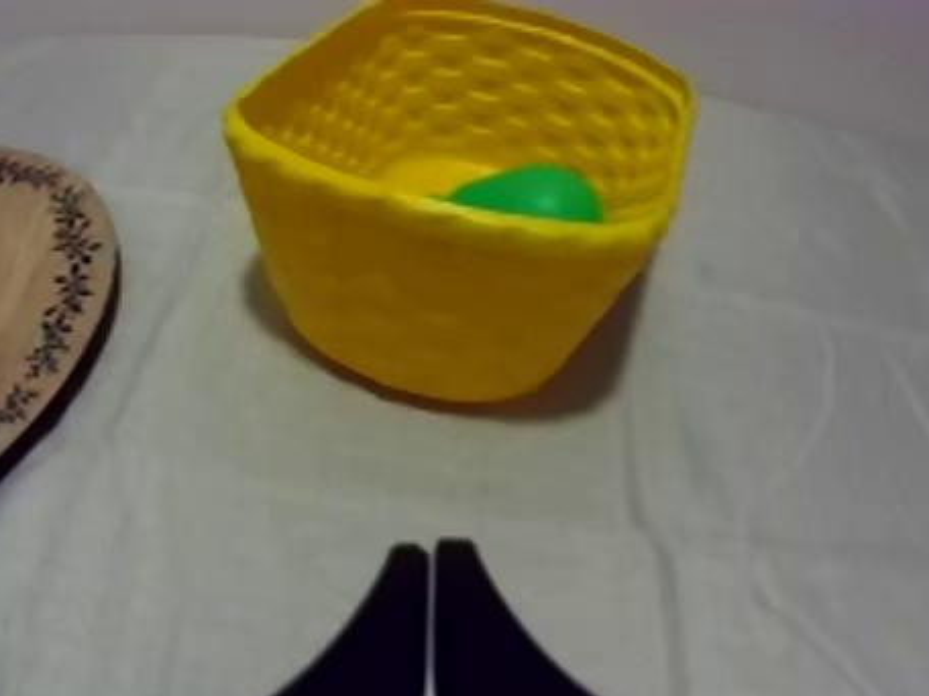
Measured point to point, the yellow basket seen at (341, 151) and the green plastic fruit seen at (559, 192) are 5 inches apart.
